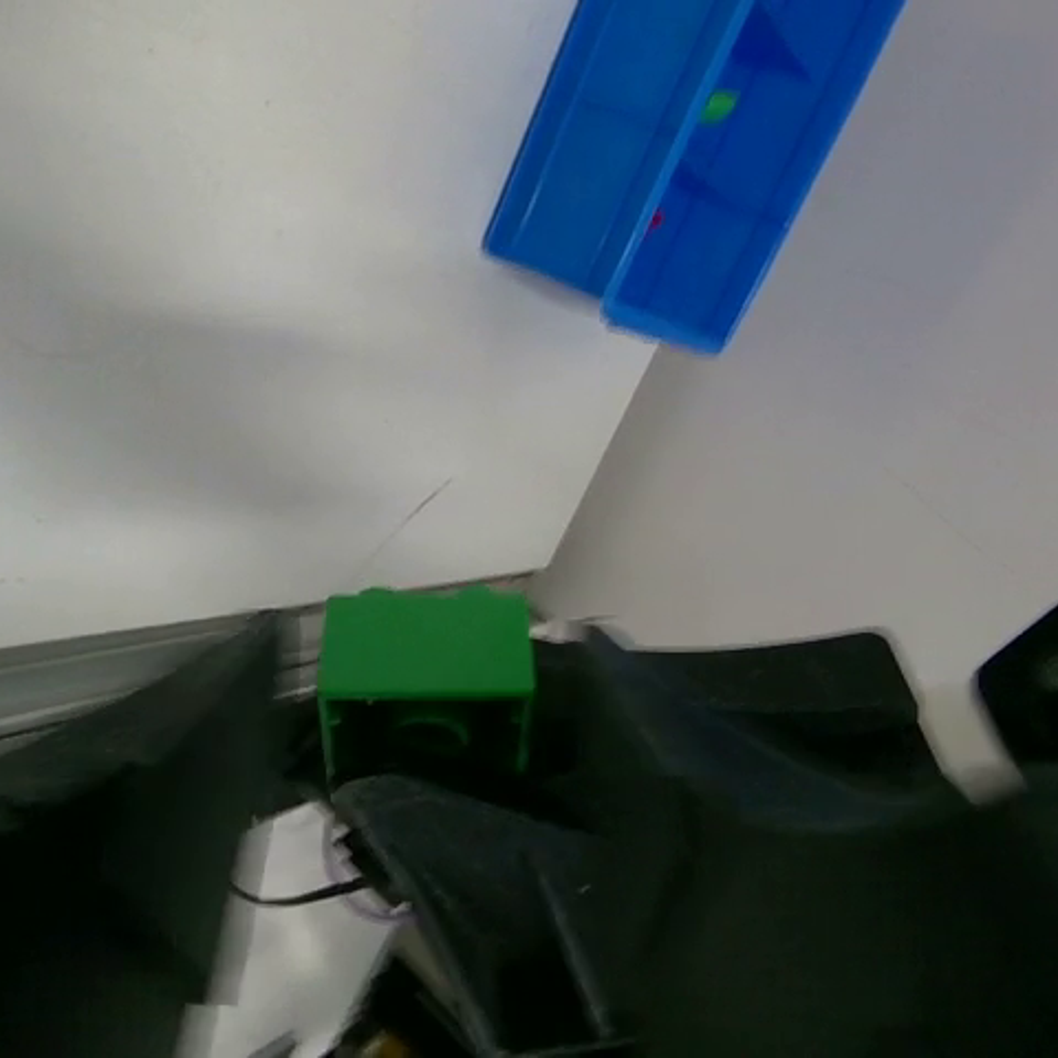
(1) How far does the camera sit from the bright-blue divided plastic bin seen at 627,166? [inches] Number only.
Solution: 16.2
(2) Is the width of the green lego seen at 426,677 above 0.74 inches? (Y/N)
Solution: Y.
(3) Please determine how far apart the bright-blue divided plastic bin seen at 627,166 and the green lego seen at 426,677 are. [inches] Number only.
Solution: 13.7
